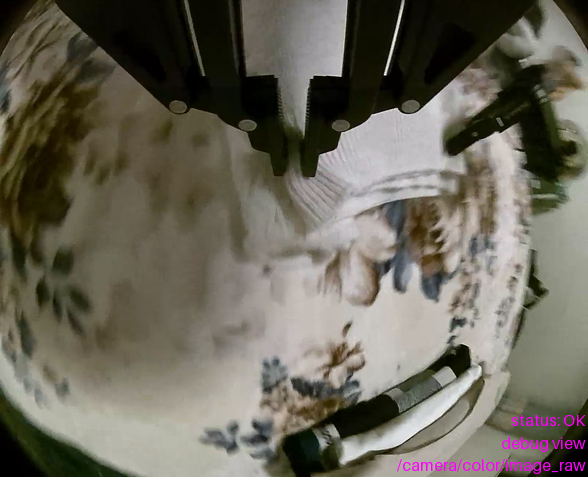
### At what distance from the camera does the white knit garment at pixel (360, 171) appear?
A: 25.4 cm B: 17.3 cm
B

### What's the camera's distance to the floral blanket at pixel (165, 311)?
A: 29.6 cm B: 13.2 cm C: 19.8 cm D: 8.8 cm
B

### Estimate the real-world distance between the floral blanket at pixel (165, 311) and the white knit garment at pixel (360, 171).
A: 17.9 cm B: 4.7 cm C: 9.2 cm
A

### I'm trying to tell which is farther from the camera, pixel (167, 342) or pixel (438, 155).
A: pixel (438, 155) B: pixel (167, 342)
A

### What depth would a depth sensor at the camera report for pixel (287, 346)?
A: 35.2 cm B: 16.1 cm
B

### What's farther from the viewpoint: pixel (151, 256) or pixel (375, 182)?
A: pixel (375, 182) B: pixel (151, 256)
A

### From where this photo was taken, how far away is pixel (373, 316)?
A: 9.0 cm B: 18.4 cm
B

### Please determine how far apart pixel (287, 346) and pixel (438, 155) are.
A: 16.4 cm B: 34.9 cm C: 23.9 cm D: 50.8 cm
C

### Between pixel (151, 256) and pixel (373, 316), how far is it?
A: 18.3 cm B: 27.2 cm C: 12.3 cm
A

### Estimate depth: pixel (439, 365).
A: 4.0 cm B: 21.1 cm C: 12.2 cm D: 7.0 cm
B

